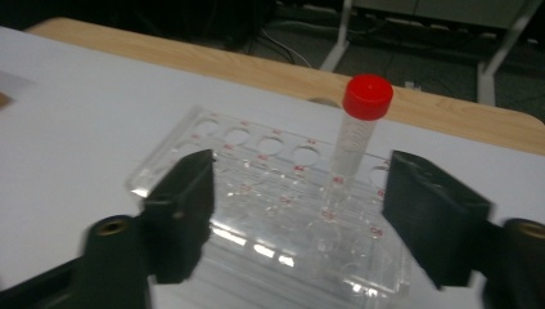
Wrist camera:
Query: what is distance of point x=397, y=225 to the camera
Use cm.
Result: 9.4 cm
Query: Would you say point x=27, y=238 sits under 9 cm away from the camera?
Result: no
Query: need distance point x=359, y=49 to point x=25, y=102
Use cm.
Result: 159.8 cm
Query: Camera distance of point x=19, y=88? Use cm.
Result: 34.8 cm
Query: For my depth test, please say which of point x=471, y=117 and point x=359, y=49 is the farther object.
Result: point x=359, y=49
